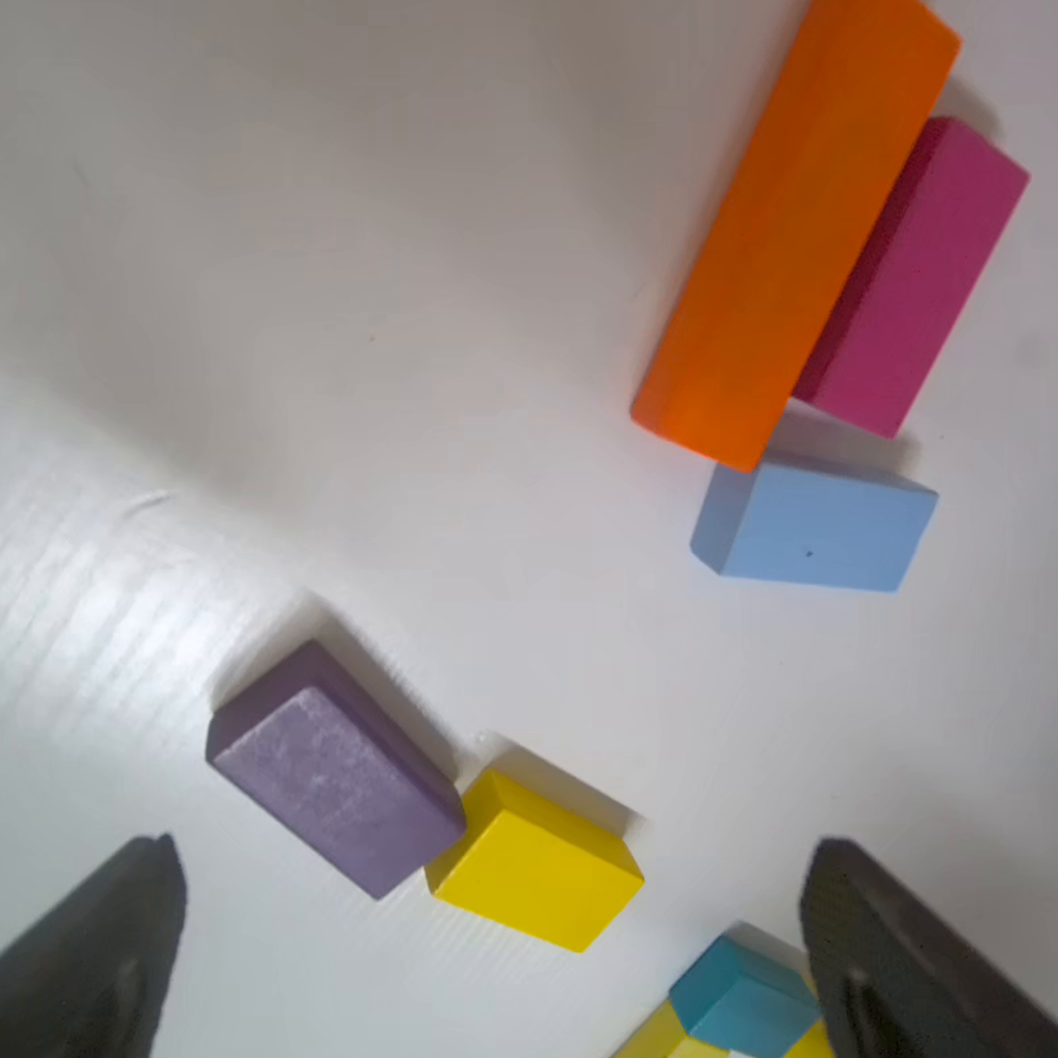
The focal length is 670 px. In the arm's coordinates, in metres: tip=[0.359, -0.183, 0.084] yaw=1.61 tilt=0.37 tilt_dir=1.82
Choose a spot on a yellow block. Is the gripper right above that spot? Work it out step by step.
Yellow block: at (539, 868)
Going straight down, the gripper lands at: (391, 617)
Gap right in the picture ≈ 0.031 m
Gap up in the picture ≈ -0.070 m
Picture right, in the arm's axes = (cos(yaw), sin(yaw)) = (cos(1.61), sin(1.61)) = (-0.039, 0.999)
Picture up, in the arm's axes = (-sin(yaw), cos(yaw)) = (-0.999, -0.039)
Move = gap right × picture right + gap up × picture up = 0.031 × (-0.039, 0.999) + (-0.070) × (-0.999, -0.039) = (0.069, 0.034) m
Goal = tip + move = (0.359, -0.183) + (0.069, 0.034) = (0.428, -0.149) m
Distance to move = √(0.069² + 0.034²) = 0.077 m
Lined up (within 0.02 m)? 0.077 ≥ 0.02, so no
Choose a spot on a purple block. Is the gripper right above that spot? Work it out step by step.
Purple block: at (306, 744)
Going straight down, the gripper lands at: (391, 617)
Gap right in the picture ≈ -0.022 m
Gap up in the picture ≈ -0.018 m
Picture right, in the arm's axes = (cos(yaw), sin(yaw)) = (cos(1.61), sin(1.61)) = (-0.039, 0.999)
Picture up, in the arm's axes = (-sin(yaw), cos(yaw)) = (-0.999, -0.039)
Move = gap right × picture right + gap up × picture up = -0.022 × (-0.039, 0.999) + (-0.018) × (-0.999, -0.039) = (0.019, -0.021) m
Goal = tip + move = (0.359, -0.183) + (0.019, -0.021) = (0.378, -0.204) m
Distance to move = √(0.019² + (-0.021)²) = 0.028 m
Lined up (within 0.02 m)? 0.028 ≥ 0.02, so no
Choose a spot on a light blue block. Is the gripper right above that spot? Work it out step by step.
Light blue block: at (798, 519)
Going straight down, the gripper lands at: (391, 617)
Gap right in the picture ≈ 0.097 m
Gap up in the picture ≈ 0.015 m
Picture right, in the arm's axes = (cos(yaw), sin(yaw)) = (cos(1.61), sin(1.61)) = (-0.039, 0.999)
Picture up, in the arm's axes = (-sin(yaw), cos(yaw)) = (-0.999, -0.039)
Move = gap right × picture right + gap up × picture up = 0.097 × (-0.039, 0.999) + 0.015 × (-0.999, -0.039) = (-0.019, 0.096) m
Goal = tip + move = (0.359, -0.183) + (-0.019, 0.096) = (0.340, -0.087) m
Distance to move = √((-0.019)² + 0.096²) = 0.098 m
Lined up (within 0.02 m)? 0.098 ≥ 0.02, so no
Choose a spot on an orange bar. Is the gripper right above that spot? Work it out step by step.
Orange bar: at (871, 54)
Going straight down, the gripper lands at: (391, 617)
Gap right in the picture ≈ 0.095 m
Gap up in the picture ≈ 0.106 m
Picture right, in the arm's axes = (cos(yaw), sin(yaw)) = (cos(1.61), sin(1.61)) = (-0.039, 0.999)
Picture up, in the arm's axes = (-sin(yaw), cos(yaw)) = (-0.999, -0.039)
Move = gap right × picture right + gap up × picture up = 0.095 × (-0.039, 0.999) + 0.106 × (-0.999, -0.039) = (-0.110, 0.091) m
Goal = tip + move = (0.359, -0.183) + (-0.110, 0.091) = (0.249, -0.092) m
Distance to move = √((-0.110)² + 0.091²) = 0.143 m
Lined up (within 0.02 m)? 0.143 ≥ 0.02, so no
